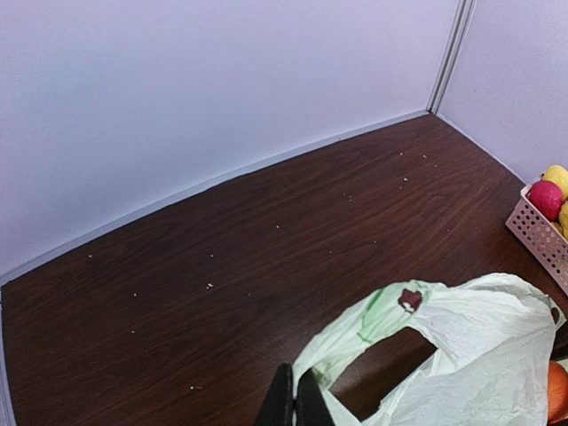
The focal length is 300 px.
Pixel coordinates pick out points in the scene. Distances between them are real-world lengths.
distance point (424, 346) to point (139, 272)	41.1 centimeters.
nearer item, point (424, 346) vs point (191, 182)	Point (424, 346).
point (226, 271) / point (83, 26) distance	38.0 centimeters.
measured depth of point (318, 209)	49.1 centimeters.
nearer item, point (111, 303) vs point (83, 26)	Point (83, 26).
